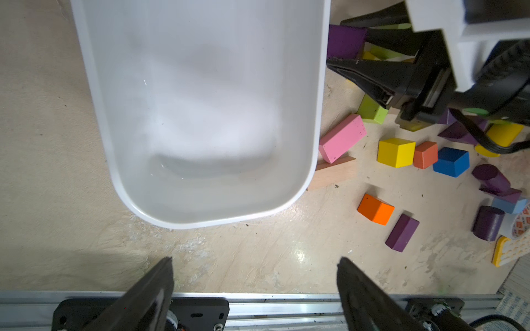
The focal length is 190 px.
[request] Looking through the gripper camera, what's the vertical distance between the gripper's aim line and the pink block in inches?
[reply] up: 0.5
[request] Camera view: the white plastic storage bin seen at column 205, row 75 left or right of the gripper?
[reply] left
[request] Determine the axial distance between the fingertips and the white plastic storage bin. Answer in inches. Leave out the unit.
[reply] 5.4
[request] How much farther forward along the gripper's pointing direction is the pink block than the fingertips in inches? Leave out the unit.
[reply] 6.1
[request] The white plastic storage bin relative to the end effector axis, up/down, as seen from the wrist camera in inches?
[reply] up: 3.0
[request] What's the sideways correction so the jaws line up with the pink block in inches?
[reply] right: 4.4
